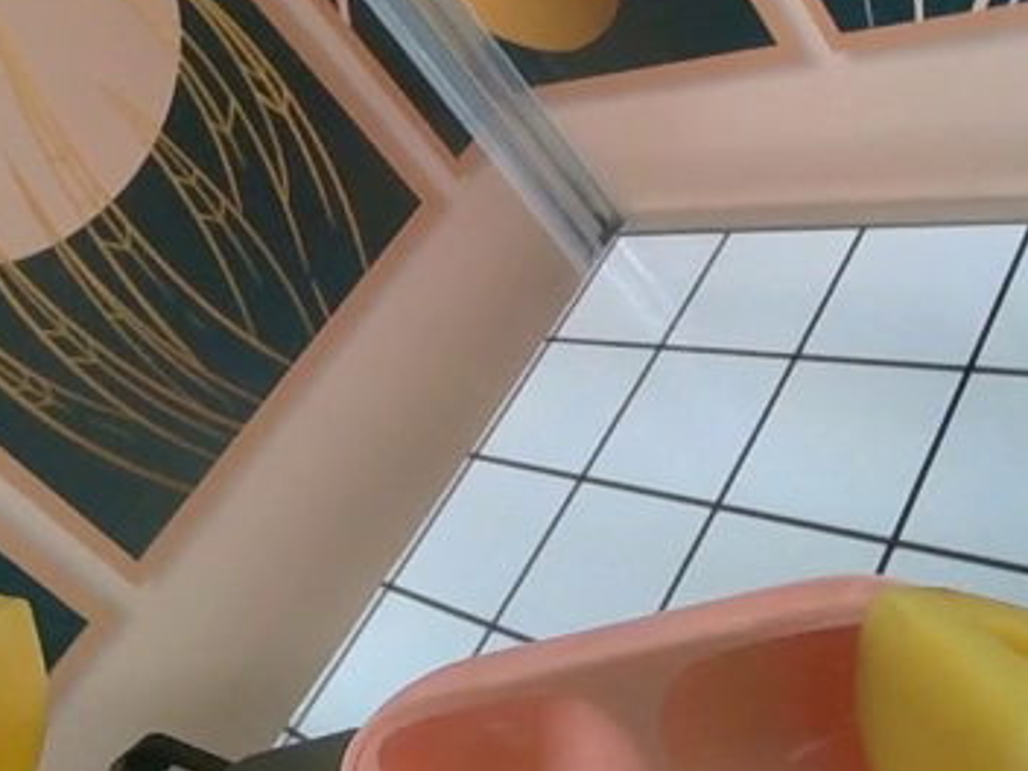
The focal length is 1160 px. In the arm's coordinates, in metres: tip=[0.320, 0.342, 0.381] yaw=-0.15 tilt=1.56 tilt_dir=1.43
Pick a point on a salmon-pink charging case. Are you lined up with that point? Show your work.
Salmon-pink charging case: at (530, 769)
Going straight down, the gripper lands at: (490, 686)
Gap right in the image ≈ -0.001 m
Gap up in the image ≈ -0.003 m
Image right, in the arm's axes = (cos(yaw), sin(yaw)) = (cos(-0.15), sin(-0.15)) = (0.989, -0.149)
Image up, in the arm's axes = (-sin(yaw), cos(yaw)) = (0.149, 0.989)
Move = gap right × image right + gap up × image up = -0.001 × (0.989, -0.149) + (-0.003) × (0.149, 0.989) = (-0.001, -0.003) m
New position = tip + move = (0.320, 0.342) + (-0.001, -0.003) = (0.319, 0.339) m
Length of the move = √((-0.001)² + (-0.003)²) = 0.003 m
Lined up (within 0.02 m)? 0.003 < 0.02, so yes
